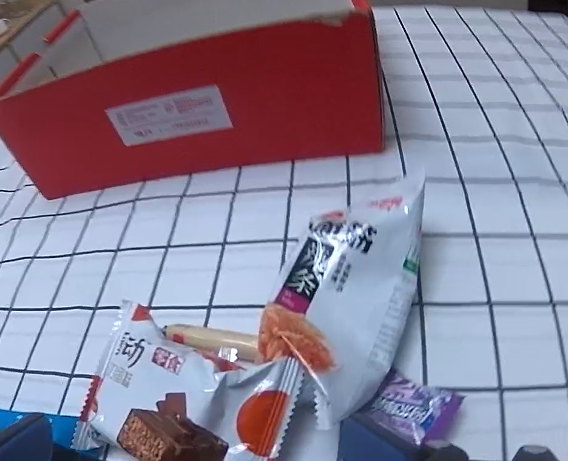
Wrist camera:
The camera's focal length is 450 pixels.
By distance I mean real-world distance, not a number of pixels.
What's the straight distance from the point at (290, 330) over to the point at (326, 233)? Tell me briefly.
About 2.0 inches, straight-line.
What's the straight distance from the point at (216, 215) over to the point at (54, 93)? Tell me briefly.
About 5.5 inches, straight-line.
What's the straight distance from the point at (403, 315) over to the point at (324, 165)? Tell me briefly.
About 5.5 inches, straight-line.
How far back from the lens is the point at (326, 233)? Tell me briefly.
Looks like 8.3 inches.
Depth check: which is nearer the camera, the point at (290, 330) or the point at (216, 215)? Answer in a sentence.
I'd say the point at (290, 330).
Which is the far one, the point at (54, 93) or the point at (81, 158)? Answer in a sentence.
The point at (81, 158) sits farther back.
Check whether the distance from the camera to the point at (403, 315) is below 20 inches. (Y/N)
Y
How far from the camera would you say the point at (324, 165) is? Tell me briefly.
About 12.2 inches from the camera.
